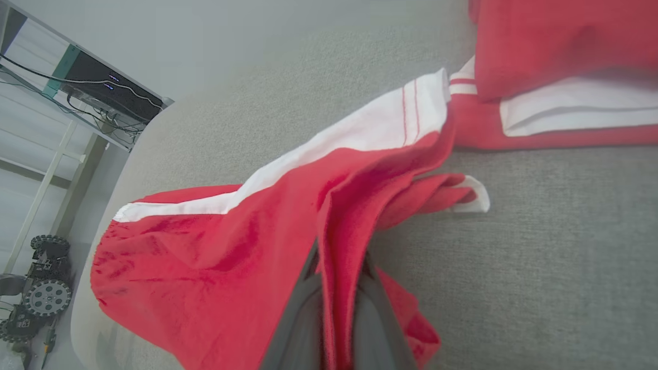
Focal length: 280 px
The camera is separated from point (598, 320) by 9.5 cm.
Judging by eye, point (469, 328) is 12.2 cm from the camera.
Looking through the camera, point (463, 354) is about 11.9 cm away.
